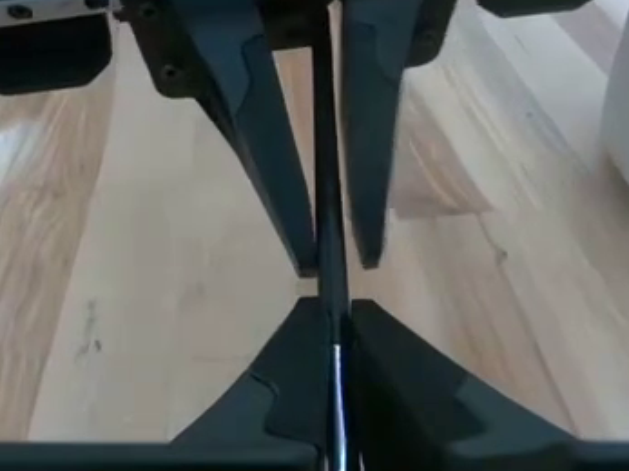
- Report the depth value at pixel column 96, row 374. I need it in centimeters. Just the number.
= 18.8
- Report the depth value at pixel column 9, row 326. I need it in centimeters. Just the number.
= 20.3
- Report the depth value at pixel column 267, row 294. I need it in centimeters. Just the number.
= 21.1
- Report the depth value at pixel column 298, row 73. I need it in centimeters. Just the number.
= 33.0
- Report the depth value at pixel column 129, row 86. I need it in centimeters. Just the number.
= 32.4
